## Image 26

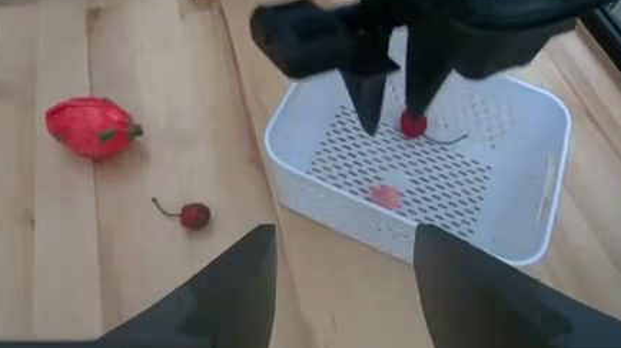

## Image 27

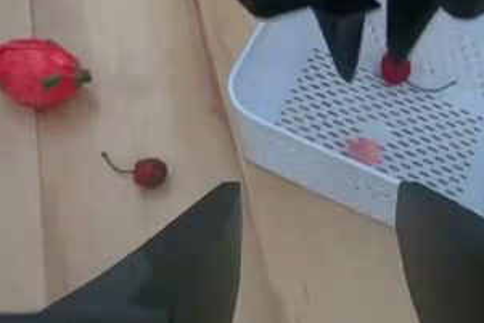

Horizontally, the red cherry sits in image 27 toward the right.
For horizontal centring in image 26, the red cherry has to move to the left.
